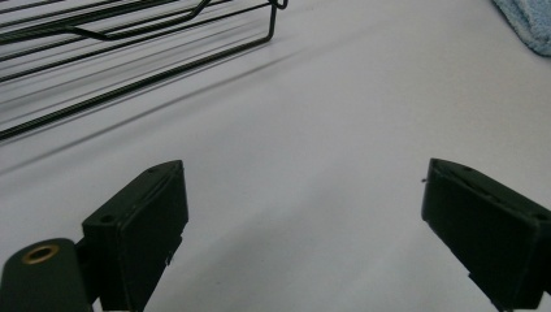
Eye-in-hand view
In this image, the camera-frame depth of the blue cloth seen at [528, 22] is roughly 274mm.
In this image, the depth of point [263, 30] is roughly 245mm.
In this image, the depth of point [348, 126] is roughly 182mm.
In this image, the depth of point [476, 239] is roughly 70mm.
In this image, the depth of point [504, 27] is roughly 280mm.
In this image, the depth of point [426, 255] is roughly 134mm.
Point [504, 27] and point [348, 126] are 234mm apart.
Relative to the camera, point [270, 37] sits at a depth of 235mm.
